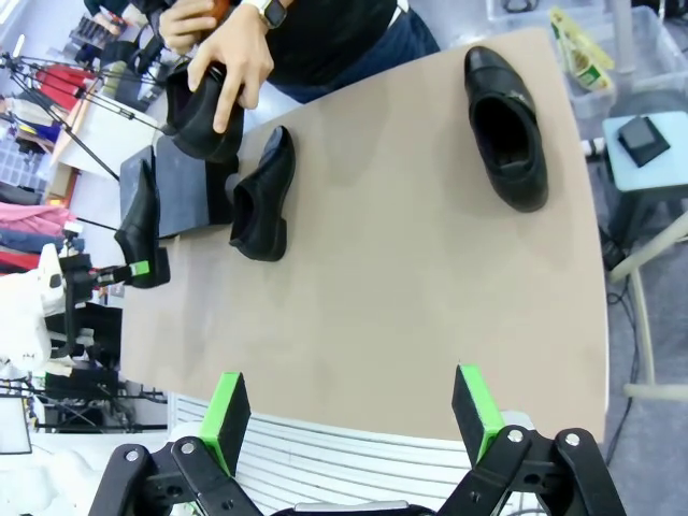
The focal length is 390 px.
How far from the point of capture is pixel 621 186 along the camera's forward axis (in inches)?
29.15

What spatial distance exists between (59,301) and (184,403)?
60.2cm

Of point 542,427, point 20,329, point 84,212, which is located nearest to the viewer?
point 542,427

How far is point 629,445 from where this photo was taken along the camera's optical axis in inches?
37.13

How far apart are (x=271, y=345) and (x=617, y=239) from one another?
1114mm

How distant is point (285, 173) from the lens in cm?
69.3

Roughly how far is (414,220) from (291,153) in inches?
11.65

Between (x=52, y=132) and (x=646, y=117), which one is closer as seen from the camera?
(x=646, y=117)

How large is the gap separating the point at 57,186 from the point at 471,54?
6.659 metres

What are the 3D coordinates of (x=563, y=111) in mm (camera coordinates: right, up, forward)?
(296, 211, 446)

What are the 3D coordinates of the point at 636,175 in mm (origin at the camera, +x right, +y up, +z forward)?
(676, 211, 716)

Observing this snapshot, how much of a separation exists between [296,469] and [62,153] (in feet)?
13.598

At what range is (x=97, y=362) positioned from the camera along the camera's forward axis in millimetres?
3011

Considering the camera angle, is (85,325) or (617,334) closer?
(617,334)

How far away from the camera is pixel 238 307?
740mm

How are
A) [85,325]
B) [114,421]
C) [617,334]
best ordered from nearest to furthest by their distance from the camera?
[617,334]
[85,325]
[114,421]

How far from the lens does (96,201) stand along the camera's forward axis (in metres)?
4.266

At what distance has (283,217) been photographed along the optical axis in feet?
2.329

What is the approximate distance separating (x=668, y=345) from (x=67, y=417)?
4236mm

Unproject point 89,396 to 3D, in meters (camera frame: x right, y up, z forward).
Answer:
(-2.094, -1.057, 2.587)

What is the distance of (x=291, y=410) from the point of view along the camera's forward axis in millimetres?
620

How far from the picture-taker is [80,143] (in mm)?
2046

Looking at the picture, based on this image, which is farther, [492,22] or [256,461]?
[492,22]
